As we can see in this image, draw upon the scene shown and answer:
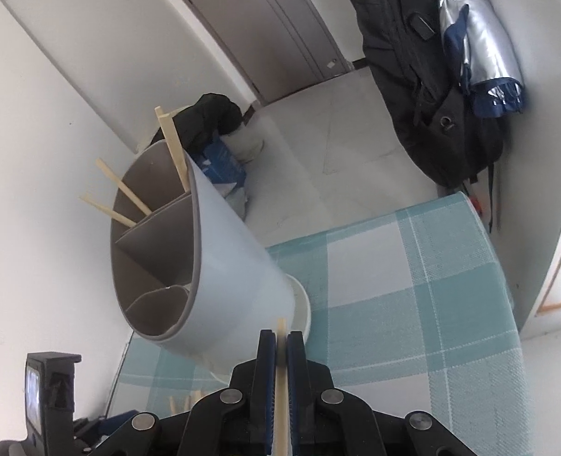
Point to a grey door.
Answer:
(255, 14)

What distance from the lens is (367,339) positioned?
0.637 feet

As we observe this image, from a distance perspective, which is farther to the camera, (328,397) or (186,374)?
(186,374)

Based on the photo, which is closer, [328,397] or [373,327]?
[328,397]

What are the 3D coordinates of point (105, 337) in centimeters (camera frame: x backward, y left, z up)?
(-89.3, 68.4, -40.2)

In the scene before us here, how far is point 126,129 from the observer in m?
1.219

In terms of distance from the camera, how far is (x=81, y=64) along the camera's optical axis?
3.276 ft

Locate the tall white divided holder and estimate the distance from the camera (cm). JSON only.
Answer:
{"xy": [228, 277], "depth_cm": 16.1}

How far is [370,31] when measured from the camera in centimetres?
28.8

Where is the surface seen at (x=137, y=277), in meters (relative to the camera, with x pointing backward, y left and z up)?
(-0.210, 0.117, -0.037)

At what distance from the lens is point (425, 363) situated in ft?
0.514

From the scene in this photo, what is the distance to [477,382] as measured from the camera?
127mm

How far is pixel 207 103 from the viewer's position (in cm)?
119.8

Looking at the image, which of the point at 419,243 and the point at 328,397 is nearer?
the point at 328,397

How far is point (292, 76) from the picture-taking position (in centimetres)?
222.4

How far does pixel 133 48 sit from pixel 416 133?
1739mm

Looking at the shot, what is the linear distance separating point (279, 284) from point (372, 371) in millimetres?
93

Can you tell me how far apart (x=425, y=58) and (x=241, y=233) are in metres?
0.315

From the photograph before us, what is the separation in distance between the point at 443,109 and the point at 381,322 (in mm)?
280
